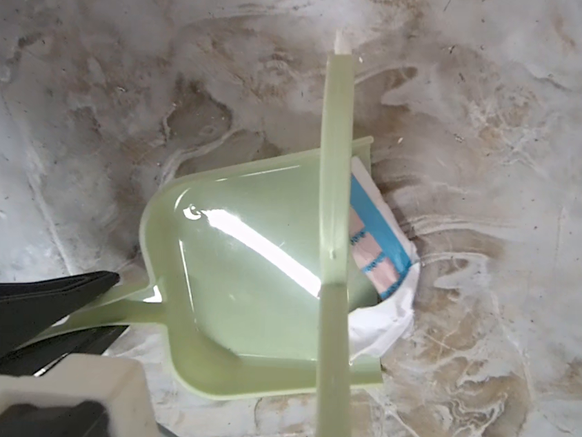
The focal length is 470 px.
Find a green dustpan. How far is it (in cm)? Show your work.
Position in the image: (230, 224)
Opposite edges: (180, 178), (180, 380)
Size in pixels = 380 - 178 = 202 px
Real size ~ 10.1 cm
Distance from the camera = focal length * real size / size in pixels = 470 * 10.1 / 202 = 23.5 cm
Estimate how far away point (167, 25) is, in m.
0.23
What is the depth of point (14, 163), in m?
0.26
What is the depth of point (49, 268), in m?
0.28
